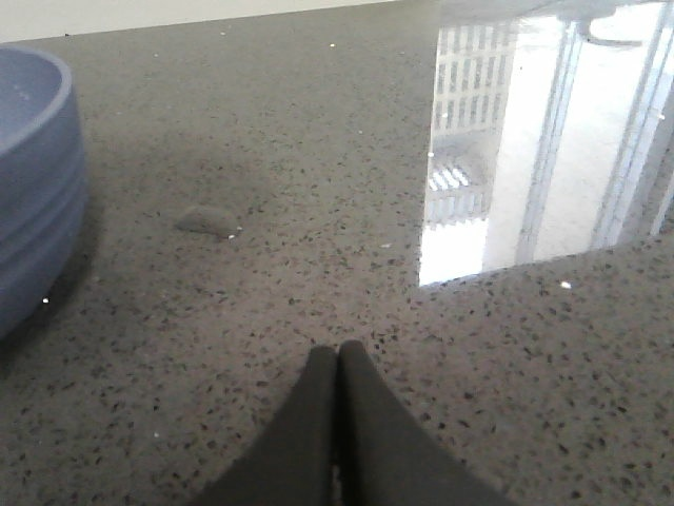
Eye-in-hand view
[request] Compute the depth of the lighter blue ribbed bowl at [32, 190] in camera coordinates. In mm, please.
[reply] Maybe 136 mm.
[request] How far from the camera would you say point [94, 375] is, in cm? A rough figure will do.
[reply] About 16 cm.
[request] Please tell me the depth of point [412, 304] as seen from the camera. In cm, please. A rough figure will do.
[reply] About 18 cm.
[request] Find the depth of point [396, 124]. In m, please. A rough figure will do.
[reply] Around 0.31 m.
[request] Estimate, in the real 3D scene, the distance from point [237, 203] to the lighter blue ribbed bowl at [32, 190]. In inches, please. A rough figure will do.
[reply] Roughly 4 in in a straight line.
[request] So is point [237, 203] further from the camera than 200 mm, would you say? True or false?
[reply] True
